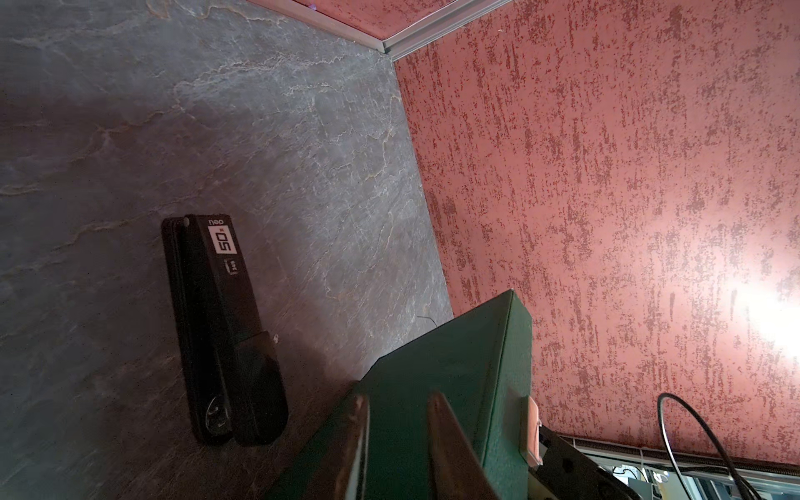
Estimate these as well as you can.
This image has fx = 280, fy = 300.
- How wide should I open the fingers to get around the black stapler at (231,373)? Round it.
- I'd estimate 6 centimetres.
